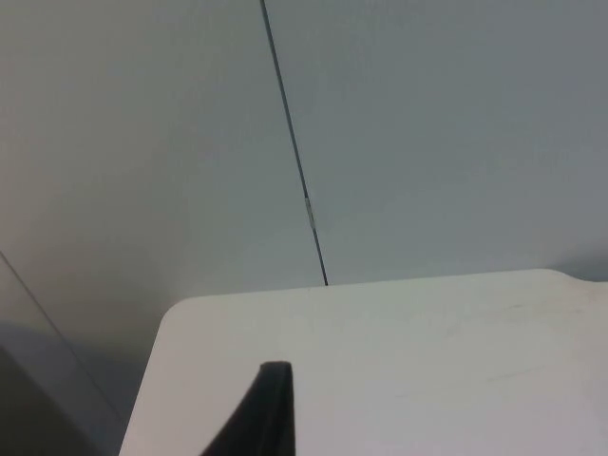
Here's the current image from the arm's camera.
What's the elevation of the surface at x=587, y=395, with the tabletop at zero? about 0.0 cm
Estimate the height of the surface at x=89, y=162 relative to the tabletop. about 22.8 cm
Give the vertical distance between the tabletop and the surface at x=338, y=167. about 18.7 cm
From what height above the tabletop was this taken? about 52.5 cm
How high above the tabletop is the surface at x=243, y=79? about 30.3 cm
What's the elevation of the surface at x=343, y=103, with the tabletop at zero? about 26.4 cm
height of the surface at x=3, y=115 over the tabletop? about 29.6 cm
